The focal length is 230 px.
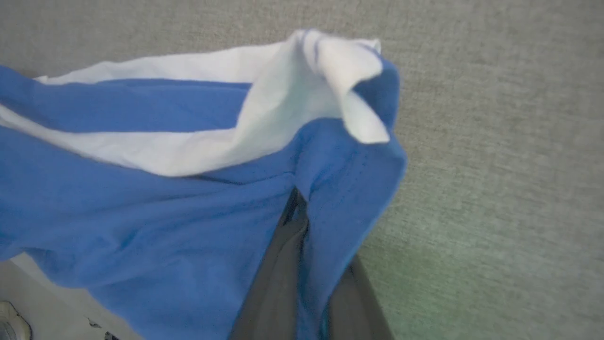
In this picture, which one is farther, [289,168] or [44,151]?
[44,151]

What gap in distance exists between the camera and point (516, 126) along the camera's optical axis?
0.254 feet

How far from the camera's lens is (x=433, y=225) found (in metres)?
0.086

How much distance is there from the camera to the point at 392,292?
9.3cm

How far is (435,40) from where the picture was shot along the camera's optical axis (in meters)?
0.083

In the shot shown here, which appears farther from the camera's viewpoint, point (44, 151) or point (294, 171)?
point (44, 151)

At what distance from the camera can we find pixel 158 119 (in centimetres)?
10.8

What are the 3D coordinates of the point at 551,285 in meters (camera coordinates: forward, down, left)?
(0.077, 0.041, -0.087)

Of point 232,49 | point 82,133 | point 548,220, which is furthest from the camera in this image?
point 82,133

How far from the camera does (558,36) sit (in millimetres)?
73

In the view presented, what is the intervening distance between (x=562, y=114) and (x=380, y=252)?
0.078 m

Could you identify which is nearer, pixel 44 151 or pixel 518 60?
pixel 518 60

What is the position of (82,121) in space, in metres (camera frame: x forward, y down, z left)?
(0.118, -0.025, 0.115)

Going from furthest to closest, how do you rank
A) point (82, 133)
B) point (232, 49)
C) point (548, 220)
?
point (82, 133) > point (232, 49) > point (548, 220)

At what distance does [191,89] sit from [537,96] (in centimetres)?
13.0

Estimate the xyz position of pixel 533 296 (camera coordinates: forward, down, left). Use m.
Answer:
(0.079, 0.045, -0.083)

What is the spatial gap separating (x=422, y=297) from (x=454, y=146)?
0.059 meters

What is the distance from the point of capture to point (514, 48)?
77 millimetres

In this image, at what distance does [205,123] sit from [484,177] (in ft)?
0.366

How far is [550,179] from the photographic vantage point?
75 mm

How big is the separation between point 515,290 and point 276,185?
0.096m

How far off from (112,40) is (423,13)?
15.6 centimetres

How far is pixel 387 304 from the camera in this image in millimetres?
94
